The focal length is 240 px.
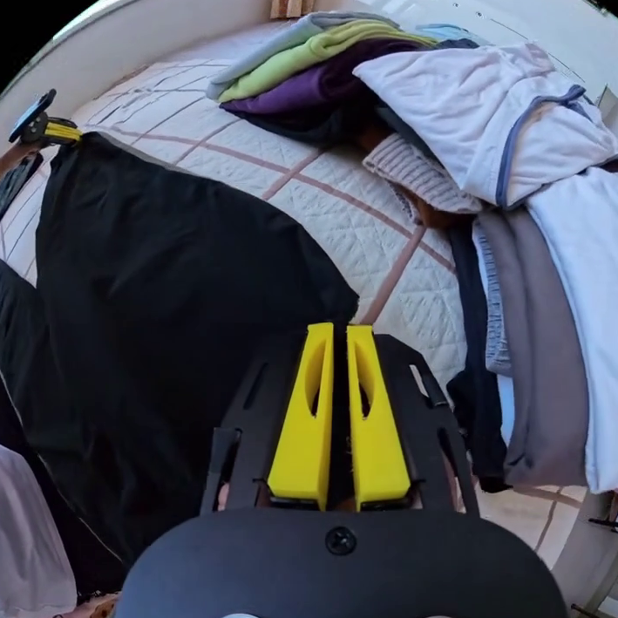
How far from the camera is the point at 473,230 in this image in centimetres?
23.5

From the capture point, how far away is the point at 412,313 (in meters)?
0.247

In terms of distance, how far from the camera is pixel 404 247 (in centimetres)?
27.7

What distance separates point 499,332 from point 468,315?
0.071 meters

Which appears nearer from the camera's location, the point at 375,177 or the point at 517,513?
the point at 517,513

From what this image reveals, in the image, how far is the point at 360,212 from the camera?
0.293 metres

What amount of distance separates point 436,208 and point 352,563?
28.6 centimetres

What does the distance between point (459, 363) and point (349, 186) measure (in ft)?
0.862

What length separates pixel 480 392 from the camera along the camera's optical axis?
182mm

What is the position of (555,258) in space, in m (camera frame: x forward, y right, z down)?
(0.116, 0.170, -0.047)

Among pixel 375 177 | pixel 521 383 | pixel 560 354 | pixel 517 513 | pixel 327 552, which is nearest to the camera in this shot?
pixel 327 552

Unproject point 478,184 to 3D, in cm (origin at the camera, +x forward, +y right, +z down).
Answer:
(15.5, 13.0, -10.8)

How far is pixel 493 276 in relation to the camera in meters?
0.187

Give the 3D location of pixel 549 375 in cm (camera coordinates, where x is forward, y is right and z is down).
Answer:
(9.9, 14.9, 3.4)

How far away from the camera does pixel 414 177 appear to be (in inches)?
9.66

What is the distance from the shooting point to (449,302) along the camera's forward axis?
0.253m

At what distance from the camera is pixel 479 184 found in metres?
0.154

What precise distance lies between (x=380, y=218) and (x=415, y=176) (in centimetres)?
6.8

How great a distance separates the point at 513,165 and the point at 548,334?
138mm

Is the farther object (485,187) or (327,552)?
(485,187)

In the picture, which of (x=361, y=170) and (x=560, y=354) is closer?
(x=560, y=354)

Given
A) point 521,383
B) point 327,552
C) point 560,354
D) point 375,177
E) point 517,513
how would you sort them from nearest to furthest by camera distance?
point 327,552
point 560,354
point 521,383
point 517,513
point 375,177

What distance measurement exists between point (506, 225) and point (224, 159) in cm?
36.6
